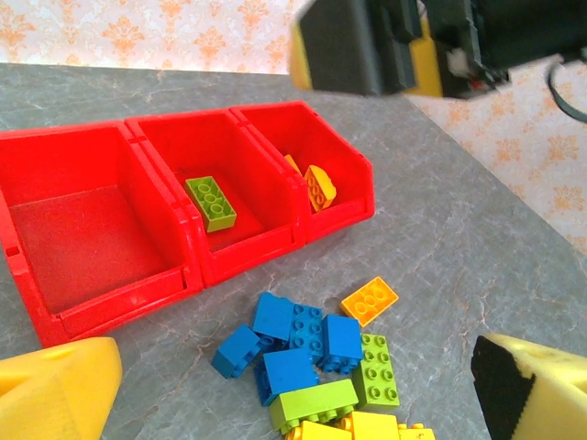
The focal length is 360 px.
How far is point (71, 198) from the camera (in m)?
0.361
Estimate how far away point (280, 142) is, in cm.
50.8
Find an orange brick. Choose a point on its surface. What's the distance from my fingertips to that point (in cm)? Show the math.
Where the fingertips would meet: at (293, 354), depth ≈ 9.4 cm
Orange brick: at (370, 301), depth ≈ 37.4 cm
Ahead = object depth - fingertip depth = 37.4 - 9.4 = 28.0 cm
Right of the fingertips ≈ 8.3 cm
Down from the fingertips ≈ 4.9 cm
Distance = √(ahead² + right² + down²) = √(28.0² + 8.3² + 4.9²) = 29.6 cm
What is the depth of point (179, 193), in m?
0.305
